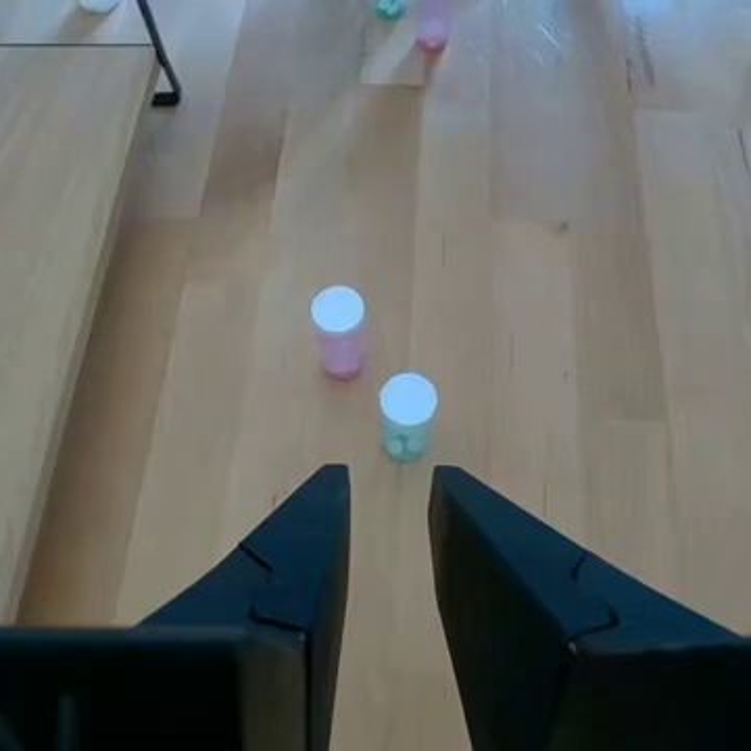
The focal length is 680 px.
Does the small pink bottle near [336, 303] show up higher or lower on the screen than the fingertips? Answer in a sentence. The small pink bottle near [336, 303] is higher in the image.
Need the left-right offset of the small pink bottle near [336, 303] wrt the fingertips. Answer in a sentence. To line the gripper up with the small pink bottle near [336, 303], it needs to move 0.8 centimeters left.
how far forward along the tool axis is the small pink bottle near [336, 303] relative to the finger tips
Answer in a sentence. The approach-axis offset between the TCP and the small pink bottle near [336, 303] is 23.4 centimeters.
